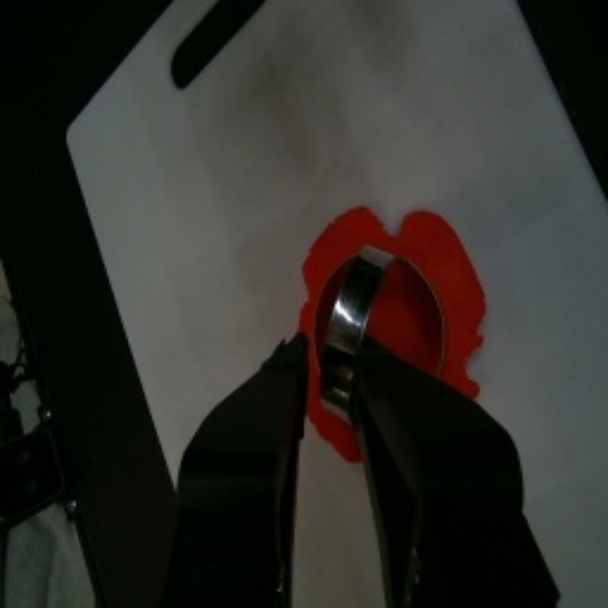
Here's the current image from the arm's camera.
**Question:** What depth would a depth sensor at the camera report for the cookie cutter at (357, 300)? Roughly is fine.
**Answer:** 14 cm.

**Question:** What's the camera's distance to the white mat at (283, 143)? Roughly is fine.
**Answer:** 23 cm.

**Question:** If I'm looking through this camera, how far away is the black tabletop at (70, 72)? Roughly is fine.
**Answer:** 30 cm.

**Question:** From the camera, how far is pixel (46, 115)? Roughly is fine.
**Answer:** 31 cm.

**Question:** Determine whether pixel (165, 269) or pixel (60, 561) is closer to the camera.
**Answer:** Pixel (165, 269).

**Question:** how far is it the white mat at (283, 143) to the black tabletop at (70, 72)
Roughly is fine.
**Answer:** 20 cm.

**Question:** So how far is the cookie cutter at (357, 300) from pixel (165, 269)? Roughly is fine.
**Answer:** 18 cm.

